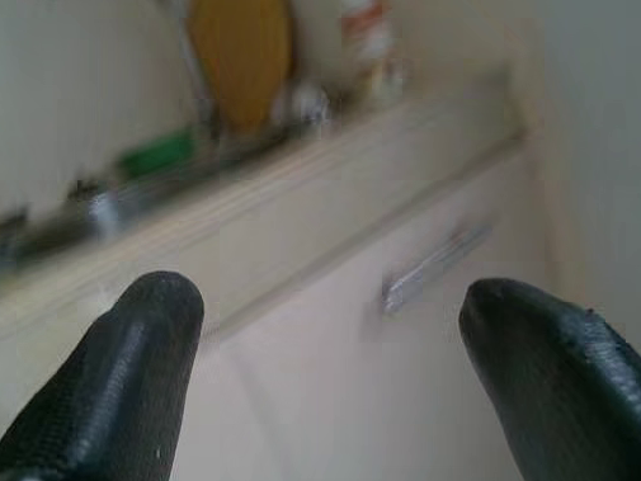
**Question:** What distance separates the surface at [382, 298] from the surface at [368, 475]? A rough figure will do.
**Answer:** About 153 mm apart.

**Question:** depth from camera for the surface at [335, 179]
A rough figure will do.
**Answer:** Its depth is about 399 mm.

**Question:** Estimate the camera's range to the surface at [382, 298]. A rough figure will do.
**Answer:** Close to 433 mm.

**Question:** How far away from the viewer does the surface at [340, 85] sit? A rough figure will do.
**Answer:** Estimated at 785 mm.

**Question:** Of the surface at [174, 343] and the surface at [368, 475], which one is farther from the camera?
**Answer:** I think the surface at [368, 475].

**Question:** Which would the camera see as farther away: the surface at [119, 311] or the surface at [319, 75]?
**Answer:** The surface at [319, 75], I'd say.

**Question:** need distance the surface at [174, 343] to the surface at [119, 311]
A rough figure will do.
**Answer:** Roughly 10 mm.

